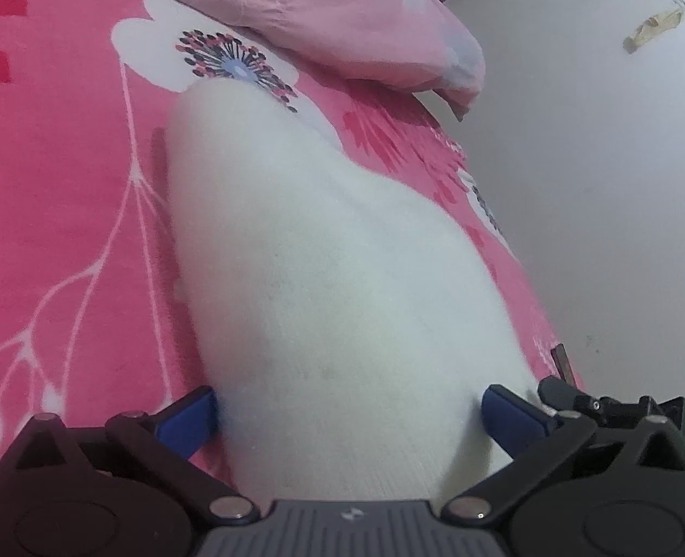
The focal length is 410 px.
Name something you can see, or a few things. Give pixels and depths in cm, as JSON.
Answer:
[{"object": "white wall", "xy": [645, 195], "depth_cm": 112.2}, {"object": "white fluffy garment", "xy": [325, 271], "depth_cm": 14.8}, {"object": "pink flowered bedspread", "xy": [22, 184], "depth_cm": 13.2}]

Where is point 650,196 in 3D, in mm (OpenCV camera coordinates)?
(1095, -306, 1111)

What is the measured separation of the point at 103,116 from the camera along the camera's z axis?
0.614ft

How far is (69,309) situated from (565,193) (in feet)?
5.124

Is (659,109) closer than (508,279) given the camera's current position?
No

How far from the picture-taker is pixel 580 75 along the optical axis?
1.279 meters

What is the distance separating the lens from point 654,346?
1.074 meters

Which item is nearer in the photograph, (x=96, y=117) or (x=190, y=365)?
(x=190, y=365)

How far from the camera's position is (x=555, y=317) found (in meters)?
1.332

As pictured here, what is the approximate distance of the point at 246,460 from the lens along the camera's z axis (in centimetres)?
13.0

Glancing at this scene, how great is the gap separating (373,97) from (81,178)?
511mm

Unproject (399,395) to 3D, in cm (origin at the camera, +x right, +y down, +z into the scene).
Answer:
(1.9, 3.9, 13.1)

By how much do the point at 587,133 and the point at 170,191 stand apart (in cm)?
158.0

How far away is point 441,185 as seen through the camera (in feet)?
2.025

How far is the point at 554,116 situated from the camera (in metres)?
1.357

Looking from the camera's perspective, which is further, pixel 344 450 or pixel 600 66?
pixel 600 66

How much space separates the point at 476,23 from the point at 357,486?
2096 millimetres

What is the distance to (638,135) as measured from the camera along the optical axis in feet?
3.726
